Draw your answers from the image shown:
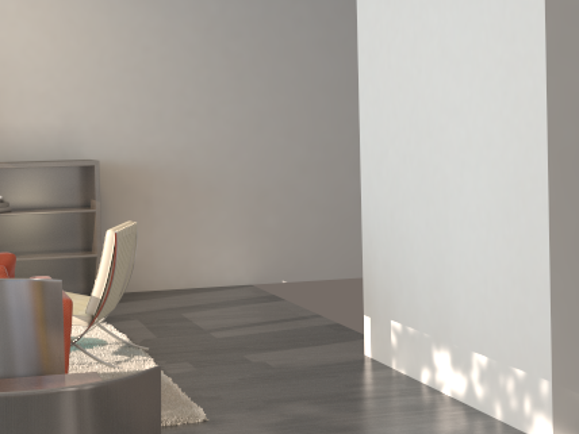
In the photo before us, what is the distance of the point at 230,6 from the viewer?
10.5m

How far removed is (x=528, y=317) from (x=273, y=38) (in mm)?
5804

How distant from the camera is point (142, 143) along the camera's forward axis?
10341 millimetres

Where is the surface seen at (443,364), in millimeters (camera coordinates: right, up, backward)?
(789, -756, -6225)

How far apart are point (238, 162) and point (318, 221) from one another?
3.01 feet

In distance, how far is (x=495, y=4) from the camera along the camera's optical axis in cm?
546

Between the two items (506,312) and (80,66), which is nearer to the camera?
(506,312)

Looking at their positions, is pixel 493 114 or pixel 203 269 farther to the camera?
pixel 203 269

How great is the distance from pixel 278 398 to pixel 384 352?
1018 millimetres

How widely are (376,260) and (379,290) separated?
0.57 feet

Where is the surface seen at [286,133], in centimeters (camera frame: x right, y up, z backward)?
(-3, 75, -1072)

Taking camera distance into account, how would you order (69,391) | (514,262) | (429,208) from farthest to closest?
(429,208), (514,262), (69,391)

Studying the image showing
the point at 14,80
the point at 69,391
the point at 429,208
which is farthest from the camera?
the point at 14,80

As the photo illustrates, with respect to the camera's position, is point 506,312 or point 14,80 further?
point 14,80

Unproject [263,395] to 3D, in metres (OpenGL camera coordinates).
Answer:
(-0.14, -0.92, -6.27)

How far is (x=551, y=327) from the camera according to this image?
5141mm

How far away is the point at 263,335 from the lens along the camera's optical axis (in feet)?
26.4

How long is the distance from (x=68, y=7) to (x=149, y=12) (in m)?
0.70

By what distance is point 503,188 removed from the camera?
5482mm

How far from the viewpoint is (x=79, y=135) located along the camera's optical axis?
33.4ft

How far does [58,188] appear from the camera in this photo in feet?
32.8

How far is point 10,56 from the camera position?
9960 millimetres

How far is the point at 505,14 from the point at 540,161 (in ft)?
2.37
